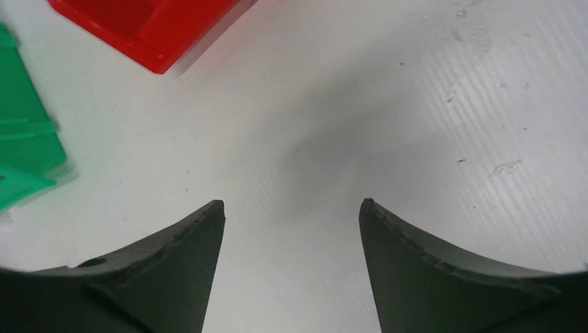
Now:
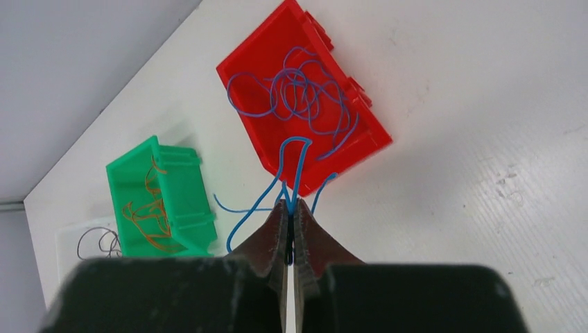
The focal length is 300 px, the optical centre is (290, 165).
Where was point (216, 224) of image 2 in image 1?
[61, 138]
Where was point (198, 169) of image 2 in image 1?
[16, 54]
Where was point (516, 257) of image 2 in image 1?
[473, 135]
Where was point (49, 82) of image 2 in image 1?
out of view
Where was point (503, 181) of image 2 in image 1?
[461, 14]
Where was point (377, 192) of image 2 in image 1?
[273, 58]
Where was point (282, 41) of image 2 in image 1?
out of view
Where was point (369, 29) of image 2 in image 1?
out of view
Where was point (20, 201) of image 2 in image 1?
out of view
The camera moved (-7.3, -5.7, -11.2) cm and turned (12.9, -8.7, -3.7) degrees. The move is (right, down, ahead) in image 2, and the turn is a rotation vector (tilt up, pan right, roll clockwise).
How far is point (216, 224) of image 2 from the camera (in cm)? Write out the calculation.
Match in image 1: (61, 138)
Lens distortion: small
Corrected for the turn = (61, 138) rotated by (-12.9, 8.7, 3.7) degrees = (126, 193)
Parallax in x = 126 - 216 = -90 px
Pixels from centre = 126 - 290 = -164 px
Depth = (focal length * move right - pixels from centre * move ahead) / parallax = (300 * (-7.3) - (-164) * (-11.2)) / (-90) = (-2190 - 1836.8) / (-90) = -4026.8 / (-90) = 44.7 cm
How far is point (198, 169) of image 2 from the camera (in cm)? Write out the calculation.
Match in image 1: (16, 54)
Lens distortion: small
Corrected for the turn = (16, 54) rotated by (-12.9, 8.7, 3.7) degrees = (106, 121)
Parallax in x = 106 - 198 = -92 px
Pixels from centre = 106 - 290 = -184 px
Depth = (focal length * move right - pixels from centre * move ahead) / parallax = (300 * (-7.3) - (-184) * (-11.2)) / (-92) = (-2190 - 2060.8) / (-92) = -4250.8 / (-92) = 46.2 cm
